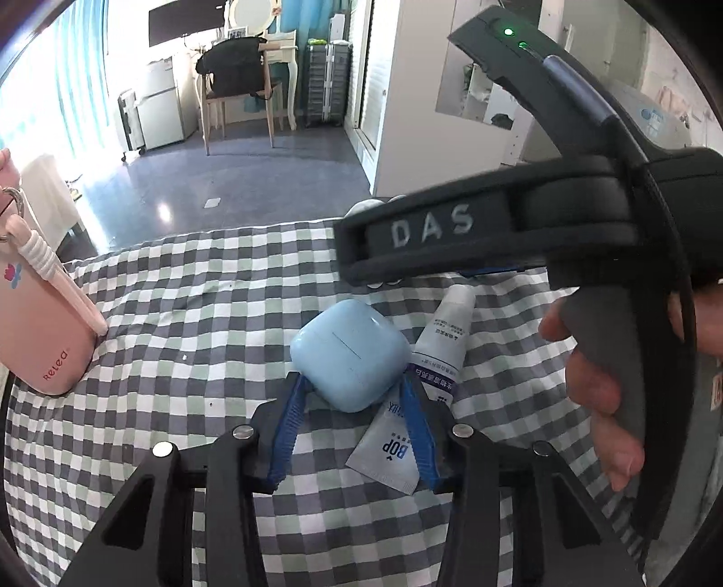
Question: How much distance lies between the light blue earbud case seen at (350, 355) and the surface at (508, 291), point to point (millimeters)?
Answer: 126 millimetres

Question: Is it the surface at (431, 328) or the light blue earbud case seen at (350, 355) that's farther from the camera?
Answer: the surface at (431, 328)

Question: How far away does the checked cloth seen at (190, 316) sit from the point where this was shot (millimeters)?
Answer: 143 millimetres

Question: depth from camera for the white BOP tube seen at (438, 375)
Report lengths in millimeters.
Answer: 126 millimetres

